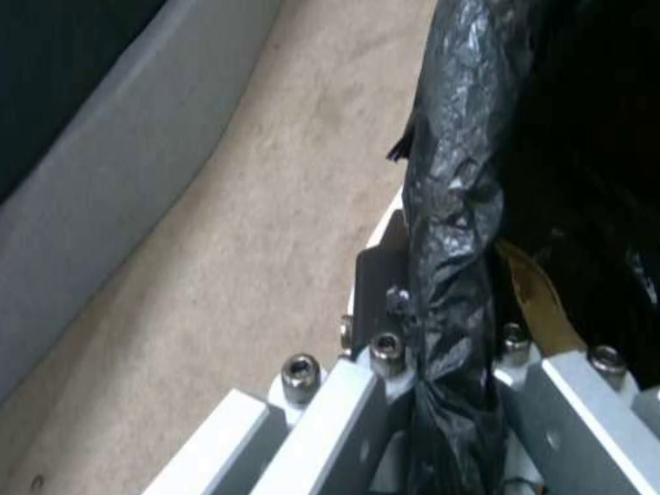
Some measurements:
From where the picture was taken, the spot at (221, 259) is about 620 mm away.
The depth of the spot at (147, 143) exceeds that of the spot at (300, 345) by 140 mm.
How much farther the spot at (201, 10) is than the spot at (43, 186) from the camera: 137 mm.
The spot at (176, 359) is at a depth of 557 mm.
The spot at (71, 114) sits 561 mm from the camera.
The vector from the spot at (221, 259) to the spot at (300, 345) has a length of 182 mm.
